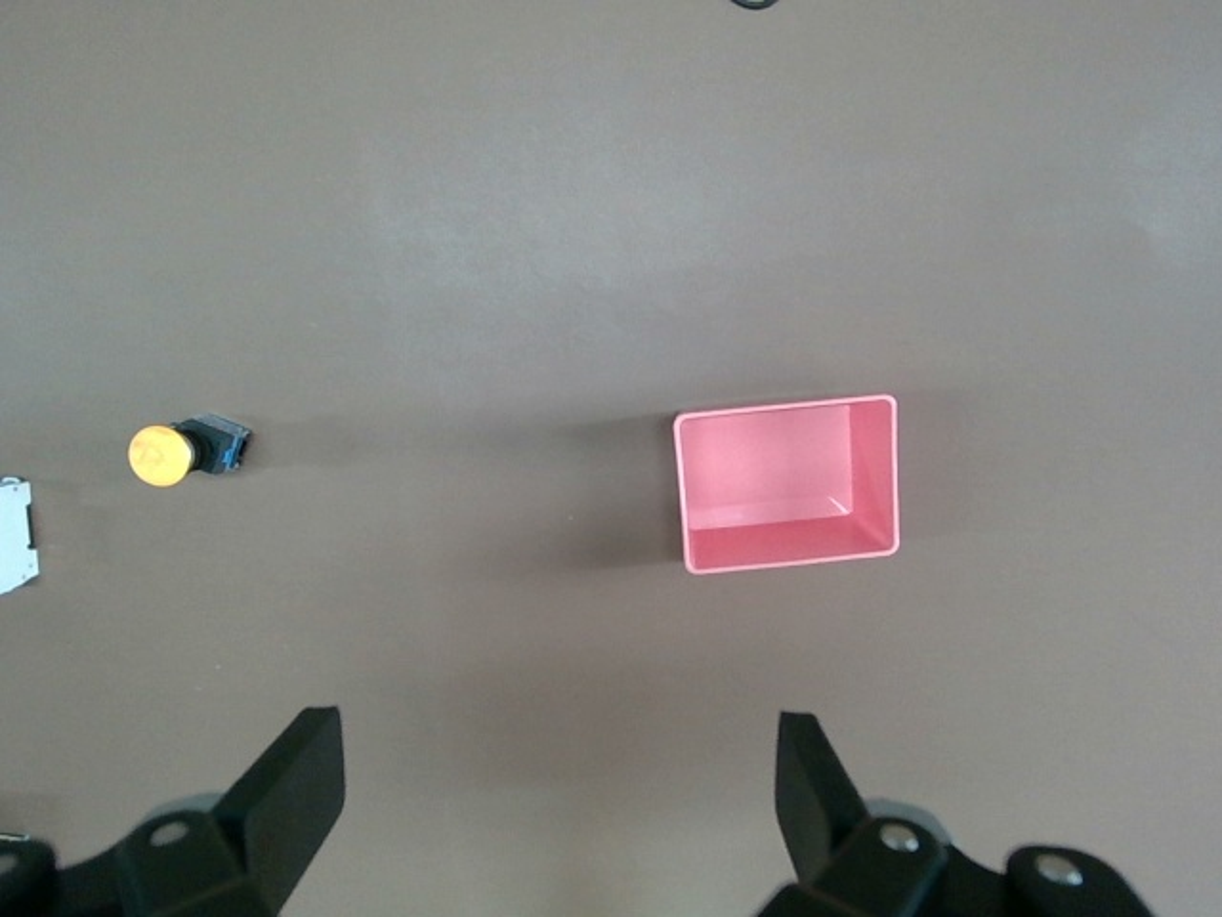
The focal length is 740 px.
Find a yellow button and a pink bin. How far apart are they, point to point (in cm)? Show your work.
Yellow button: pixel (159, 453), depth ≈ 46.4 cm
Pink bin: pixel (787, 486), depth ≈ 55.6 cm
Offset in the image plane ≈ 41.9 cm
Depth offset = 55.6 - 46.4 = 9.2 cm
Distance = √(offset in the image plane² + depth offset²) = √(41.9² + 9.2²) = 42.9 cm
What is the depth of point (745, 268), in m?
0.525
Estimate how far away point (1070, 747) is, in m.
0.601
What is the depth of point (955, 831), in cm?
61.3
